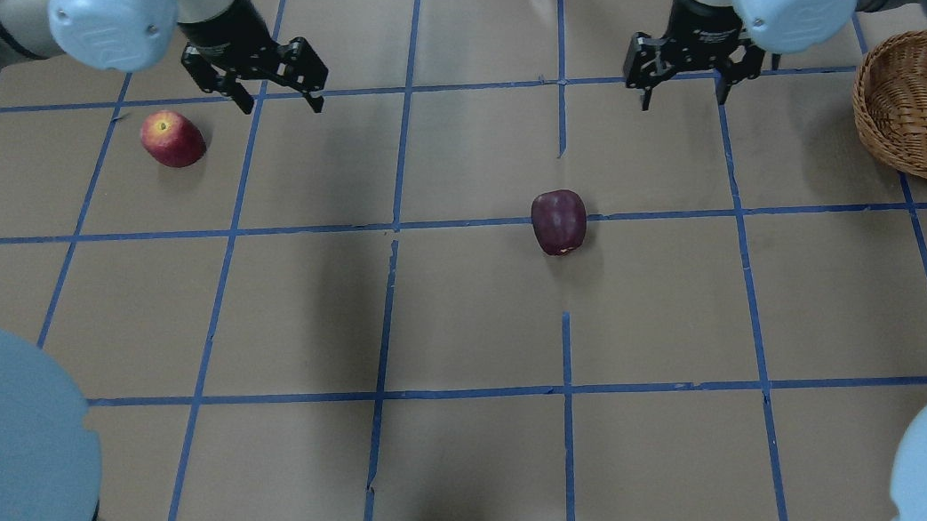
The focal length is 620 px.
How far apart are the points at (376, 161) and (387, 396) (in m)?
0.355
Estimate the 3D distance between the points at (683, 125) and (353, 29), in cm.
57.5
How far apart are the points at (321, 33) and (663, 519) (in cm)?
90.9
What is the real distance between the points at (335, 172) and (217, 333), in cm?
27.9
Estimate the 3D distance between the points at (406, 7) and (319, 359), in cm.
60.8
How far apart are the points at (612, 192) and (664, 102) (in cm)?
17.2
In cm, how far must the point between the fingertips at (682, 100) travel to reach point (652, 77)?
7.5
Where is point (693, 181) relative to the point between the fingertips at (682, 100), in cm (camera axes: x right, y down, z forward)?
5.0, 8.5, 15.6
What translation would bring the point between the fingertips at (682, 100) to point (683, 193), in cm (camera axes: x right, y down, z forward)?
3.3, 10.2, 15.0
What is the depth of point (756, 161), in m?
0.908
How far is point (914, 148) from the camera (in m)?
0.880
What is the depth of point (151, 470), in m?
0.771
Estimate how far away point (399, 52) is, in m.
1.034
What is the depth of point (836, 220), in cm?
86.2
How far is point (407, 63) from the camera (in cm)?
101.9
